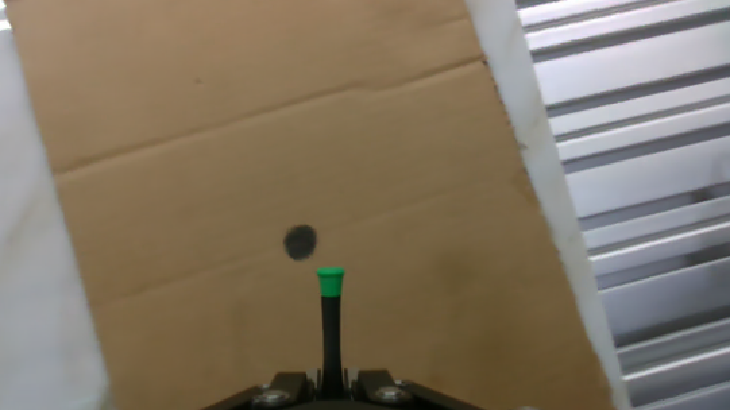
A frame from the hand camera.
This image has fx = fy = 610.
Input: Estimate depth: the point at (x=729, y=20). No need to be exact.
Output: 447 millimeters
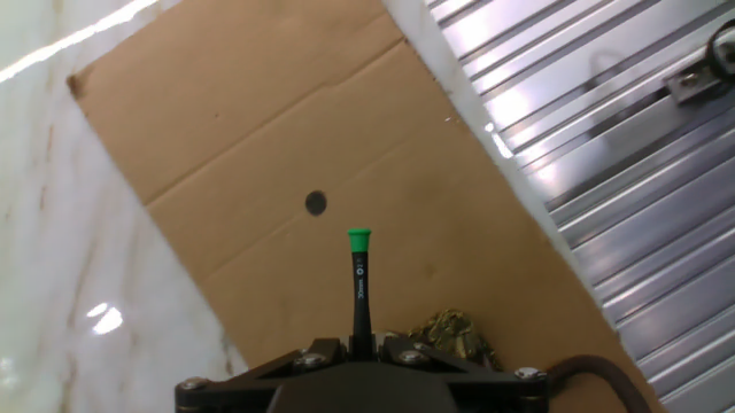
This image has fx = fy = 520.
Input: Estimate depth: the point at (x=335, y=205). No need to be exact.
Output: 482 millimeters
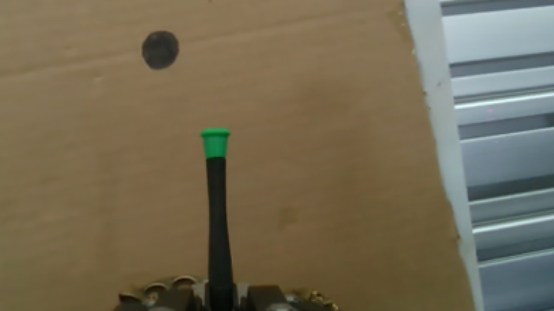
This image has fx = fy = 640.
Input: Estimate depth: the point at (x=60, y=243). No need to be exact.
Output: 347 millimeters
